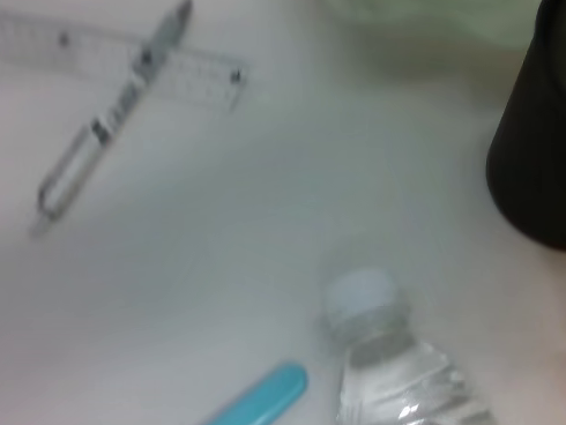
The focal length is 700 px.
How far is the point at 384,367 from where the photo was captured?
0.877 feet

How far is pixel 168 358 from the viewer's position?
30.4cm

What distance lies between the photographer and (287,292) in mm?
312

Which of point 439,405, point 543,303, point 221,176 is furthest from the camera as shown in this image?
point 221,176

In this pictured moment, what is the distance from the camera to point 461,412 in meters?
0.264

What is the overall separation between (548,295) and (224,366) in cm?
14.4

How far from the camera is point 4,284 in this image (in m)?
0.325

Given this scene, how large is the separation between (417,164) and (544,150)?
0.267ft

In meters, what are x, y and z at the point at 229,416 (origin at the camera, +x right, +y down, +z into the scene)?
(-0.022, 0.083, 0.287)

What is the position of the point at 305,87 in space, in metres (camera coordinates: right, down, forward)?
(0.012, -0.064, 0.356)

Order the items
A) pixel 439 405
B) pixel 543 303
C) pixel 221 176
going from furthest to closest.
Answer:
pixel 221 176
pixel 543 303
pixel 439 405

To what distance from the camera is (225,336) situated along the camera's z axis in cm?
30.6

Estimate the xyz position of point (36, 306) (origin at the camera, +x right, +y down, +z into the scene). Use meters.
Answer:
(-0.109, 0.042, 0.320)

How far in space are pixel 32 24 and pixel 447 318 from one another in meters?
0.267

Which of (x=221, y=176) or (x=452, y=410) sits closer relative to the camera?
(x=452, y=410)

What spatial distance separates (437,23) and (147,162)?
164 mm

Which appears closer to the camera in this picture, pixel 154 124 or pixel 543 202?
pixel 543 202

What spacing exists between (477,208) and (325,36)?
12.3 cm

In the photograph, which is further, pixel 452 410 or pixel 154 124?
pixel 154 124

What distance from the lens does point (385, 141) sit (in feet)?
1.113

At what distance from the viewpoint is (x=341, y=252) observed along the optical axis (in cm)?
31.7

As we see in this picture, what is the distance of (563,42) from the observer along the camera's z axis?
0.851 ft
